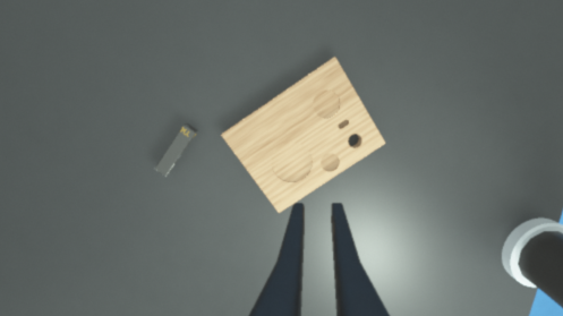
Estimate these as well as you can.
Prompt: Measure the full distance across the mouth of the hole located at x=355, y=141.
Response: 1.6 centimeters

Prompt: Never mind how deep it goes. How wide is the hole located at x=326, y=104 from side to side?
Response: 2.9 centimeters

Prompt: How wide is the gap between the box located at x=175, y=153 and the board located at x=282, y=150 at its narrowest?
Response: 2.6 centimeters

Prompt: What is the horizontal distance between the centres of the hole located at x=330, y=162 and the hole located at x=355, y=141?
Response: 3.6 centimeters

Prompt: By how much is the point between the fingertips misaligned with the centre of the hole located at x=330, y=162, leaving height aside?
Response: 4.2 centimeters

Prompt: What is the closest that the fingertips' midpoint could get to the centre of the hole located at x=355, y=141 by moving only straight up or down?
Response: 6.6 centimeters

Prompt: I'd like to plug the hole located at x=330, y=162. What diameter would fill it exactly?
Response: 2.1 centimeters

